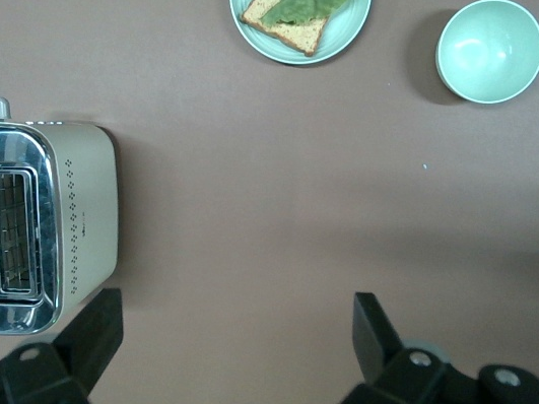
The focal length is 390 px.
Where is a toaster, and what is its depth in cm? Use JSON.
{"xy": [44, 175], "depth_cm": 43.7}
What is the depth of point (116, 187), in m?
0.596
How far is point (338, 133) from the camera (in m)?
0.586
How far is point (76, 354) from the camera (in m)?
0.115
